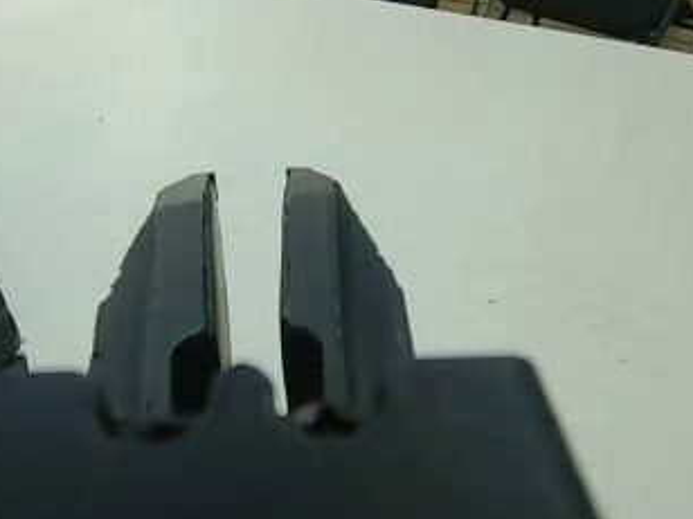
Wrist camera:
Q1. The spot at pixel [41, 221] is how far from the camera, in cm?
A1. It's 27.9 centimetres away.

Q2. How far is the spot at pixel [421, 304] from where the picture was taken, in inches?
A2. About 10.5 inches from the camera.

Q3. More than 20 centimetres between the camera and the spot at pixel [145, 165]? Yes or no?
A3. Yes.

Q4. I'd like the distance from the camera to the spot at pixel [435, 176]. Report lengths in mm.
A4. 356 millimetres.

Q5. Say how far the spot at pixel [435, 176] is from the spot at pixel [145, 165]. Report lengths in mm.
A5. 151 millimetres or so.

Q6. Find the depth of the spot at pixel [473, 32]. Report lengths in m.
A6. I'd say 0.586 metres.

